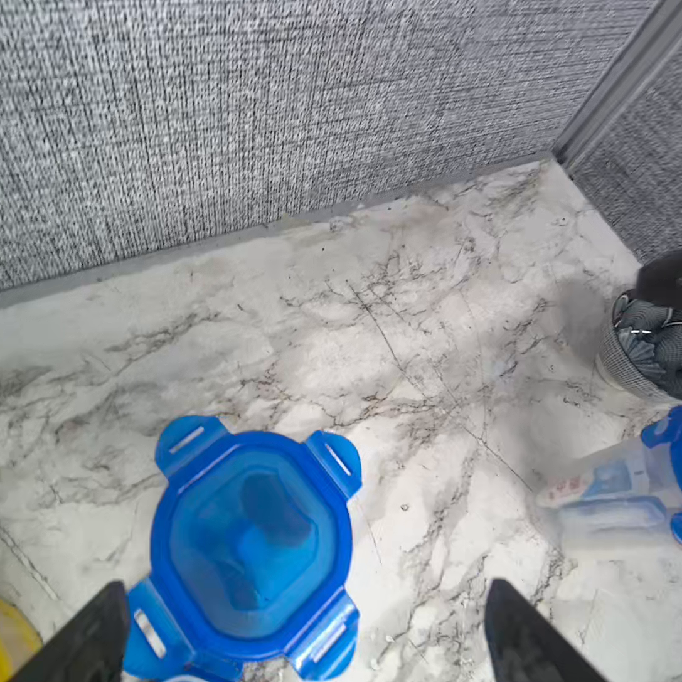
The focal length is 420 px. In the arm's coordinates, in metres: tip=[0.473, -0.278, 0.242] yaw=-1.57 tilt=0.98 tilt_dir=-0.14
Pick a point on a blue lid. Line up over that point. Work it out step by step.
Blue lid: pixel (240, 596)
Spot straight below the gripper: (252, 601)
Error right in the picture ≈ -0.005 m
Error up in the picture ≈ 0.001 m
Picture right, in the arm's axes = (cos(yaw), sin(yaw)) = (cos(-1.57), sin(-1.57)) = (0.001, -1.000)
Picture up, in the arm's axes = (-sin(yaw), cos(yaw)) = (1.000, 0.001)
Move = error right × picture right + error up × picture up = -0.005 × (0.001, -1.000) + 0.001 × (1.000, 0.001) = (0.001, 0.005) m
Target = tip + move = (0.473, -0.278) + (0.001, 0.005) = (0.474, -0.273) m
Distance to move = √(0.001² + 0.005²) = 0.005 m
Lined up to begin with (within 0.02 m)? 0.005 < 0.02, so yes
